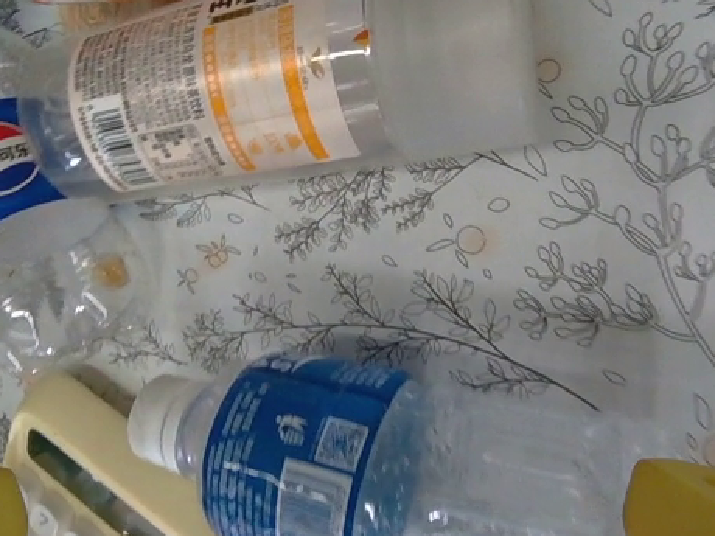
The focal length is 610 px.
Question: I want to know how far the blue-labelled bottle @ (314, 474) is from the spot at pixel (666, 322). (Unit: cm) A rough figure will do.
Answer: 11 cm

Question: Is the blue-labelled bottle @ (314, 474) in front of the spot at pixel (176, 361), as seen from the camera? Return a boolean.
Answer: true

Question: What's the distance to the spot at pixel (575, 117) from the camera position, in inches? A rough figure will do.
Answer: 7 in

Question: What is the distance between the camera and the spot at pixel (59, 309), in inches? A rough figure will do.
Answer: 8 in

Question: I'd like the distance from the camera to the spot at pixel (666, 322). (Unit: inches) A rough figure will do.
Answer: 7 in

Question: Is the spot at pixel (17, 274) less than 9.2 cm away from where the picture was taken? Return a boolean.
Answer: false

